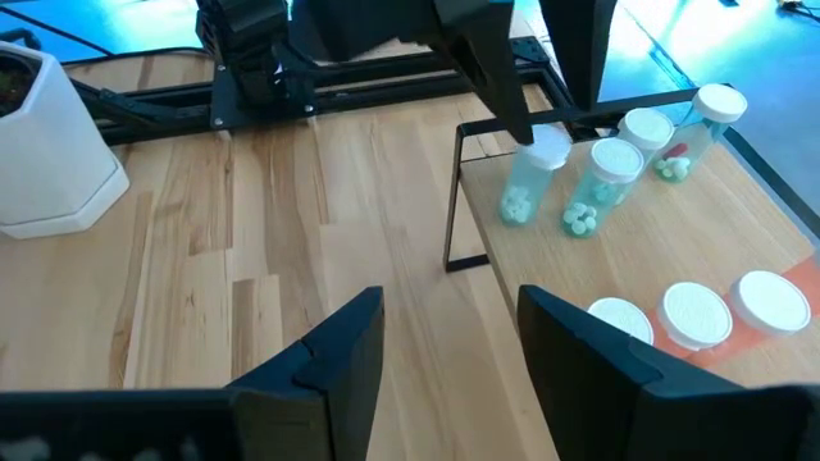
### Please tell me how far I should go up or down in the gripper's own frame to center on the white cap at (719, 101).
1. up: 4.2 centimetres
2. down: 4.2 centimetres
1

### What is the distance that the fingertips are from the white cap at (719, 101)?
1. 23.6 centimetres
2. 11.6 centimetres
1

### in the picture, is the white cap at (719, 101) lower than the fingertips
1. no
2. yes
1

